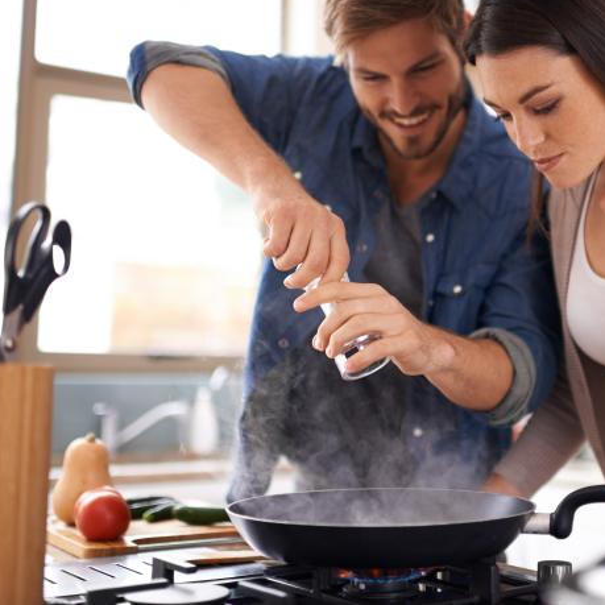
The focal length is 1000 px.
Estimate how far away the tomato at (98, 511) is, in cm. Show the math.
Endpoints: (73, 515), (131, 515)
Real span ≈ 7.3 cm
Span in pixels = 131 − 73 = 58 px
Depth = focal length × real span ÷ span in pixels = 1000 × 7.3 ÷ 58 = 125.9 cm
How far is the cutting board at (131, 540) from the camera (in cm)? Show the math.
Endpoints: (47, 539), (237, 539)
Real span ≈ 24.5 cm
Span in pixels = 237 − 47 = 190 px
Depth = focal length × real span ÷ span in pixels = 1000 × 24.5 ÷ 190 = 128.9 cm
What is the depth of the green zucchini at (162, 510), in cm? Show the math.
Endpoints: (142, 515), (175, 509)
Real span ≈ 4.8 cm
Span in pixels = √((175 − 142)² + (515 − 509)²) = 34 px
Depth = focal length × real span ÷ span in pixels = 1000 × 4.8 ÷ 34 = 141.2 cm
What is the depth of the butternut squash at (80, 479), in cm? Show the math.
Endpoints: (97, 436), (68, 525)
Real span ≈ 14.3 cm
Span in pixels = √((97 − 68)² + (525 − 436)²) = 94 px
Depth = focal length × real span ÷ span in pixels = 1000 × 14.3 ÷ 94 = 152.1 cm
